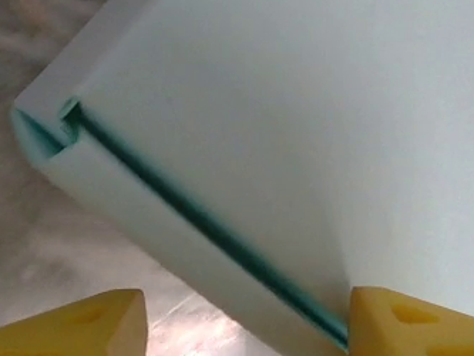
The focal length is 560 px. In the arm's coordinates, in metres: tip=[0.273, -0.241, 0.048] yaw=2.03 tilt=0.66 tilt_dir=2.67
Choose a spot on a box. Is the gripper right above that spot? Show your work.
Box: at (202, 238)
Spot straight below the gripper: (245, 320)
Offset right in the picture ≈ -0.008 m
Offset up in the picture ≈ 0.015 m
Picture right, in the arm's axes = (cos(yaw), sin(yaw)) = (cos(2.03), sin(2.03)) = (-0.443, 0.896)
Picture up, in the arm's axes = (-sin(yaw), cos(yaw)) = (-0.896, -0.443)
Move = offset right × picture right + offset up × picture up = -0.008 × (-0.443, 0.896) + 0.015 × (-0.896, -0.443) = (-0.010, -0.014) m
Target = tip + move = (0.273, -0.241) + (-0.010, -0.014) = (0.263, -0.255) m
Length of the move = √((-0.010)² + (-0.014)²) = 0.017 m
Lined up (within 0.02 m)? 0.017 < 0.02, so yes
